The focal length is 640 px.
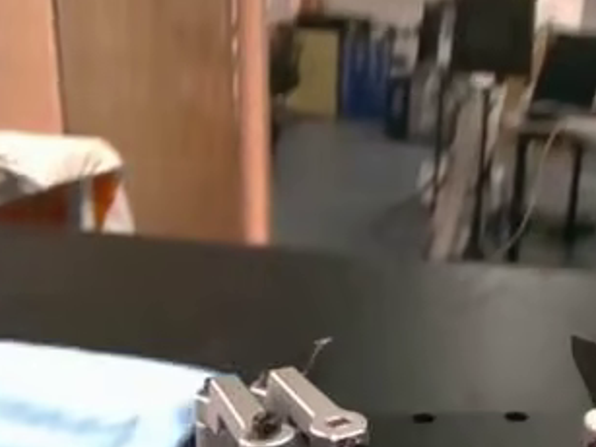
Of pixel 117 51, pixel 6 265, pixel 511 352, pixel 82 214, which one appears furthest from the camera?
pixel 117 51

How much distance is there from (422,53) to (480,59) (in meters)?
1.134

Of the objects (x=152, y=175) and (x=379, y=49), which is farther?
(x=379, y=49)

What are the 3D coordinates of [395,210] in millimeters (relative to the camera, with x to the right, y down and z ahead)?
(627, -81, 4064)

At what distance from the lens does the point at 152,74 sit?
2.081m

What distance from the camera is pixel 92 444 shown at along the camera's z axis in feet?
1.162

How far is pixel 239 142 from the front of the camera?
2.193 metres

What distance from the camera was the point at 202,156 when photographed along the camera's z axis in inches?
86.19

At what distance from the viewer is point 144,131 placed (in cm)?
212.5

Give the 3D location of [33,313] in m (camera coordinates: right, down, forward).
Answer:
(-0.217, 0.075, 0.593)

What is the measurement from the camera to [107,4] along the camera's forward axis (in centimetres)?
199.3

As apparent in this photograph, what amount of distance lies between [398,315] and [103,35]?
1.713 m

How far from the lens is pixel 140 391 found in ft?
1.271

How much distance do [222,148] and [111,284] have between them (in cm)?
157.8

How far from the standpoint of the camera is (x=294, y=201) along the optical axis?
4.262 metres

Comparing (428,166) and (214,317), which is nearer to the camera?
(214,317)

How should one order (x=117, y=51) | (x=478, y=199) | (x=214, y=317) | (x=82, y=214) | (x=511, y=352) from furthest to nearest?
1. (x=478, y=199)
2. (x=117, y=51)
3. (x=82, y=214)
4. (x=214, y=317)
5. (x=511, y=352)

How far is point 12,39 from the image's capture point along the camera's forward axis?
214.0cm

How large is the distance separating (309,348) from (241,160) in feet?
5.638

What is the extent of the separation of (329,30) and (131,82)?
4643mm

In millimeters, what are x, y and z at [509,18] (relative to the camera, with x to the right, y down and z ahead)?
(742, -725, 2141)

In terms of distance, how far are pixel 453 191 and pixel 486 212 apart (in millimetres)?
302

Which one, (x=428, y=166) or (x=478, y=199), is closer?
(x=478, y=199)
